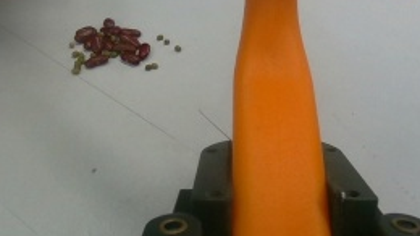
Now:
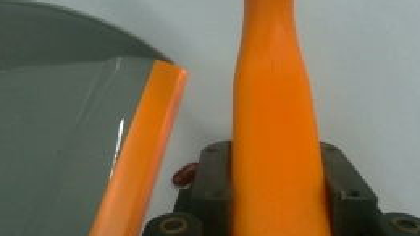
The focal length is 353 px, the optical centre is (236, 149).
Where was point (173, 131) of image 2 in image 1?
[67, 14]
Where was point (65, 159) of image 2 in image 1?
[4, 30]
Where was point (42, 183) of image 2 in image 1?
out of view
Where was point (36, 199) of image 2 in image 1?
out of view
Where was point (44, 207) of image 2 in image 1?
out of view
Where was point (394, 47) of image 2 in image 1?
out of view
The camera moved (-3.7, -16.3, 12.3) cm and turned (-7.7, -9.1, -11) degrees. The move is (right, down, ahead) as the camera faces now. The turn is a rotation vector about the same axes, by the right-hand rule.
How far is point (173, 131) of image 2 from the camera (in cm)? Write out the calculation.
Match in image 1: (67, 14)
Lens distortion: small
With the camera's turn undone = (67, 14) rotated by (7.7, 9.1, 11) degrees = (155, -59)
Parallax in y = -59 − 131 = -190 px
Pixels from centre = -59 − 149 = -208 px
Depth = (focal length × move down − pixels from centre × move ahead) ÷ parallax = (353 × (-16.3) − (-208) × 12.3) ÷ (-190) = (-5753.9 − (-2558.4)) ÷ (-190) = -3195.5 ÷ (-190) = 16.8 cm
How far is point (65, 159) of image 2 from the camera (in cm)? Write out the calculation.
Match in image 1: (4, 30)
Lens distortion: small
With the camera's turn undone = (4, 30) rotated by (7.7, 9.1, 11) degrees = (96, -50)
Parallax in y = -50 − 159 = -209 px
Pixels from centre = -50 − 149 = -199 px
Depth = (focal length × move down − pixels from centre × move ahead) ÷ parallax = (353 × (-16.3) − (-199) × 12.3) ÷ (-209) = (-5753.9 − (-2447.7)) ÷ (-209) = -3306.2 ÷ (-209) = 15.8 cm
